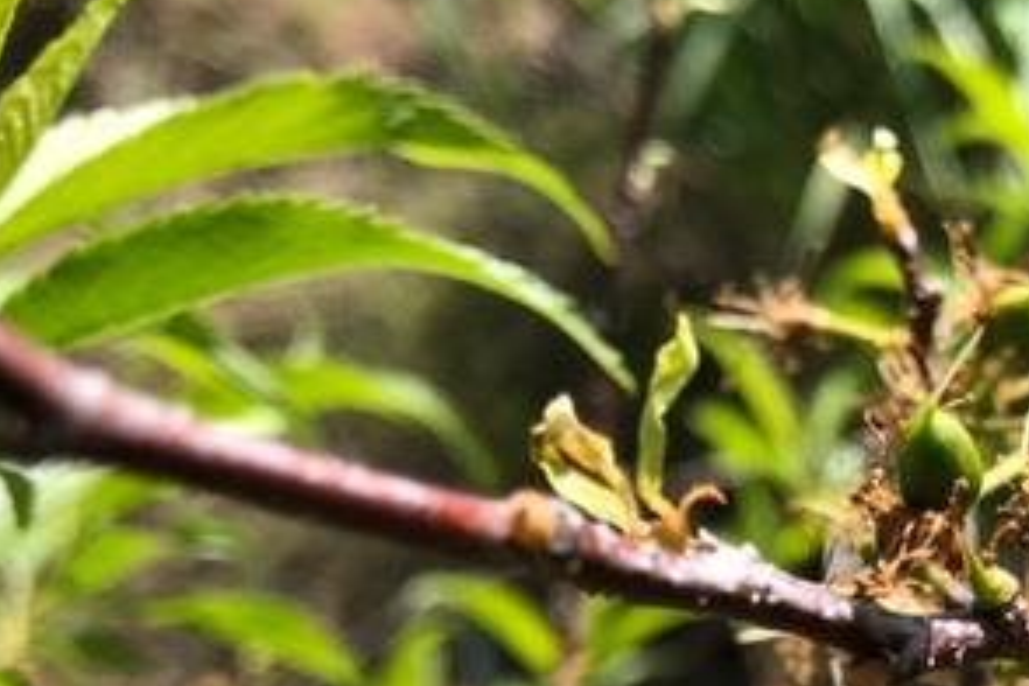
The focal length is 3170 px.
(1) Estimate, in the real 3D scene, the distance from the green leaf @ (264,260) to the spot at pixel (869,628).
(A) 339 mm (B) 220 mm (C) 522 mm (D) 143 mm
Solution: (D) 143 mm
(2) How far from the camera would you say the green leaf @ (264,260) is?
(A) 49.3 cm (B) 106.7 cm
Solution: (A) 49.3 cm
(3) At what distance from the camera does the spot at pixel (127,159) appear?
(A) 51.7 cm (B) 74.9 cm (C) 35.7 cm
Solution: (A) 51.7 cm
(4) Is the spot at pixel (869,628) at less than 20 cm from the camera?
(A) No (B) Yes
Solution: (A) No
